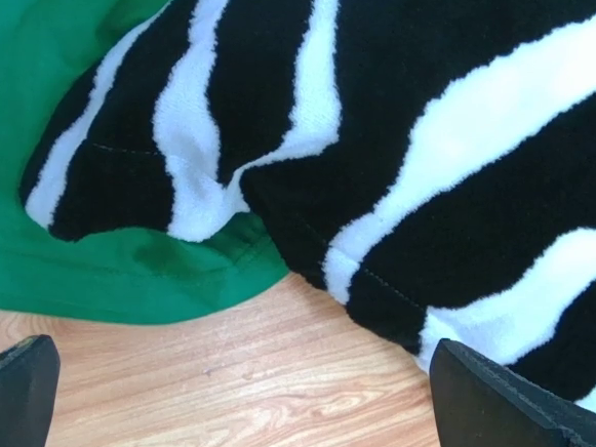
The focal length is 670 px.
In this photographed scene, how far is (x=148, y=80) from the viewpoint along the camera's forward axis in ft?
0.881

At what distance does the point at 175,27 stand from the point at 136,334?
0.515 feet

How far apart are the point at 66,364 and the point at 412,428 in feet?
0.679

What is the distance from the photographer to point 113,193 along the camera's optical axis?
28.5cm

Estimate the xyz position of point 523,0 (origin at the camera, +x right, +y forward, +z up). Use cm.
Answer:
(7.8, 24.3, 7.7)

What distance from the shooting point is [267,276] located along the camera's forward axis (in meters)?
0.361

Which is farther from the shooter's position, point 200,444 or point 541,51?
point 200,444

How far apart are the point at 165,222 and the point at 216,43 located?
0.082 m

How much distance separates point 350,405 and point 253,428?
0.059 metres

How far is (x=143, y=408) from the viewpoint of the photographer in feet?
1.110

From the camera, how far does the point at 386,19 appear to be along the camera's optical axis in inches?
9.64

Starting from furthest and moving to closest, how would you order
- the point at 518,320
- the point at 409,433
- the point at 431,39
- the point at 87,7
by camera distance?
1. the point at 409,433
2. the point at 87,7
3. the point at 518,320
4. the point at 431,39

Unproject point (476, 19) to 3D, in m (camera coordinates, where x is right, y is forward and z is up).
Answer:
(0.062, 0.244, 0.071)

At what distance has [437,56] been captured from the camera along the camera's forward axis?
0.245 metres

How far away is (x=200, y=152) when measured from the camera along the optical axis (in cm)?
26.8

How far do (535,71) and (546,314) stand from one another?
10.9 centimetres

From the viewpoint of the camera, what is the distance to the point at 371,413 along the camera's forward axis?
0.389 m

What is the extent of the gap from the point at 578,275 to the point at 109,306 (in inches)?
8.59

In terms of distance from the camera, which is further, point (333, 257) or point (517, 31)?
point (333, 257)

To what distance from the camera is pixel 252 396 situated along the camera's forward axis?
362 millimetres

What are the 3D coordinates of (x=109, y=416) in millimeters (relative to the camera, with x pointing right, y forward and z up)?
(-98, 332, -100)

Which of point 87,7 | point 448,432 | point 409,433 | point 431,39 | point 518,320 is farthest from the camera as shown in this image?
point 409,433

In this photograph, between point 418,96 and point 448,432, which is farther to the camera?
point 418,96
